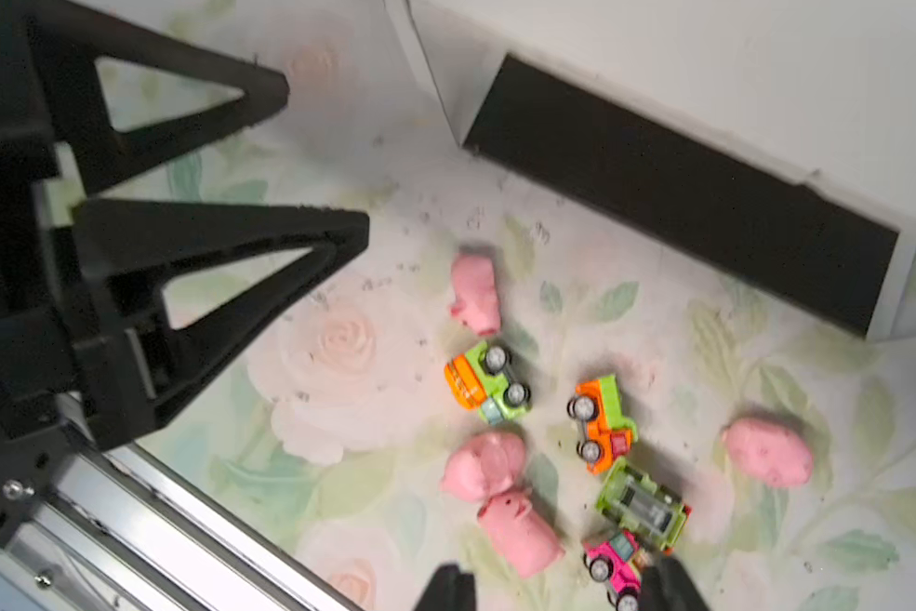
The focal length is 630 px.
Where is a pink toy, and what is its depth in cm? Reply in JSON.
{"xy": [524, 539], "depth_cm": 34.7}
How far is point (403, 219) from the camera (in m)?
0.414
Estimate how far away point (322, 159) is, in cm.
42.3
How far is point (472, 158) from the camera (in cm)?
42.4
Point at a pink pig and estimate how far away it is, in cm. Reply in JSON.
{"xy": [473, 272], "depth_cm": 39.6}
